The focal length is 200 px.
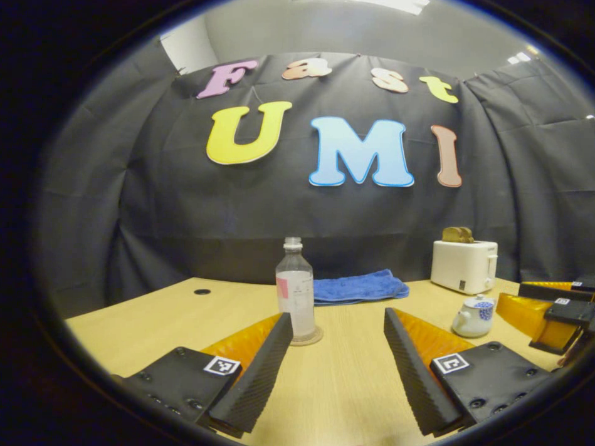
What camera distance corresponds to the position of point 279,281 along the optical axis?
326 mm

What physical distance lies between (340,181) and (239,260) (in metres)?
0.484

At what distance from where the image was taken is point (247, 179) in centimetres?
71.6

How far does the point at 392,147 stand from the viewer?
0.643m

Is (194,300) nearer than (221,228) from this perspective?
Yes

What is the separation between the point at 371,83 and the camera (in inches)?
26.85

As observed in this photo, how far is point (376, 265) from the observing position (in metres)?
0.642

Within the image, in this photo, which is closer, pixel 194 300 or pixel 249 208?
pixel 194 300

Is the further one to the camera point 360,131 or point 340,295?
point 360,131

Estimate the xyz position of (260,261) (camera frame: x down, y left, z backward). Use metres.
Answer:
(0.153, 0.134, -0.693)

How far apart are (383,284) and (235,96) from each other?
3.639 feet

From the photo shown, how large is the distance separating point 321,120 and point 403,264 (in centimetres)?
69.7

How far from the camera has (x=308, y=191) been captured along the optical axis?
2.226 feet

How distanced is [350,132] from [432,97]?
0.560 m

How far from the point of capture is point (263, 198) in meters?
0.700

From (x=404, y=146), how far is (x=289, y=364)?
839 mm

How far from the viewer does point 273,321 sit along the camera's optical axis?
127 millimetres

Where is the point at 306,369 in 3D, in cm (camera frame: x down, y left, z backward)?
(25.2, -0.1, -22.9)

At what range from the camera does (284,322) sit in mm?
127

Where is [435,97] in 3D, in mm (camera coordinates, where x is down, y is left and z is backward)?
(-744, -649, -637)

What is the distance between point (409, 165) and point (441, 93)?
0.621 metres
